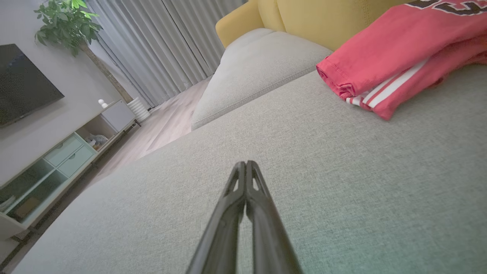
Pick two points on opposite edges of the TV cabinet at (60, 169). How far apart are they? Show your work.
Actual span ~ 34.6 cm
Endpoints: (45, 153), (73, 182)
Apparent span = sqrt((73 - 45)**2 + (182 - 153)**2) = 40 px
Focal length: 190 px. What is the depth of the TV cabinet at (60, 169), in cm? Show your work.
Distance = focal length * actual span / apparent span = 190 * 34.6 / 40 = 164.3 cm
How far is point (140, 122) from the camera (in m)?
3.111
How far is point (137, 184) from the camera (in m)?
0.347
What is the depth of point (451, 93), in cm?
17.6
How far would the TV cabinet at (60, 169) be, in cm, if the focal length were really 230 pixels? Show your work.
Distance = focal length * actual span / apparent span = 230 * 34.6 / 40 = 198.9 cm
